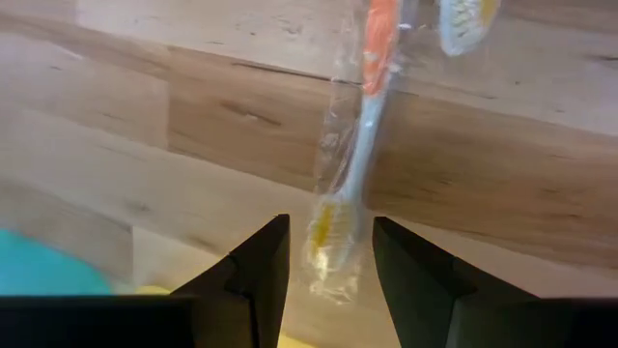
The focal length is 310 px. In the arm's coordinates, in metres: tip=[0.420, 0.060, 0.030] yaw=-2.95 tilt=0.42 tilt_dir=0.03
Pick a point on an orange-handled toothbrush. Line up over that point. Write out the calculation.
Orange-handled toothbrush: at (357, 155)
Spot straight below the gripper: (349, 220)
Gap right in the image ~ 0.002 m
Gap up in the image ~ 0.025 m
Image right, in the arm's axes = (cos(yaw), sin(yaw)) = (cos(-2.95), sin(-2.95)) = (-0.982, -0.190)
Image up, in the arm's axes = (-sin(yaw), cos(yaw)) = (0.190, -0.982)
Move = gap right * image right + gap up * image up = 0.002 * (-0.982, -0.190) + 0.025 * (0.190, -0.982) = (0.003, -0.025) m
New position = tip + move = (0.420, 0.060) + (0.003, -0.025) = (0.423, 0.035) m
Length of the move = sqrt(0.003**2 + (-0.025)**2) = 0.025 m
Lined up to begin with (within 0.02 m)? 0.025 >= 0.02, so no
